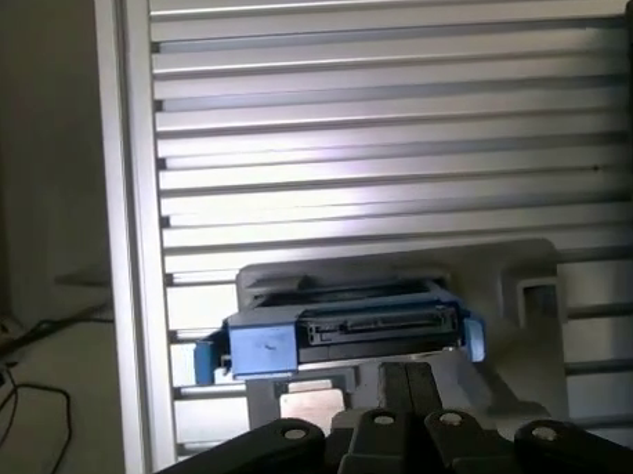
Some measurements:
Prompt: Depth-wise, which is further back, the disk at pixel (337, 340) or the spot at pixel (25, 174)?
Response: the spot at pixel (25, 174)

Prompt: How far off is the spot at pixel (407, 371) from the disk at pixel (337, 340)?
Response: ~77 mm

Prompt: Depth difference? the spot at pixel (84, 10) vs. the spot at pixel (505, 111).
Response: ~865 mm

Prompt: I need to know which is nearer the camera, the spot at pixel (342, 109) or the spot at pixel (65, 126).
Response: the spot at pixel (342, 109)

Prompt: The spot at pixel (55, 118) — depth?
Response: ~1242 mm

Prompt: Range to the spot at pixel (407, 371)?
Response: ~146 mm

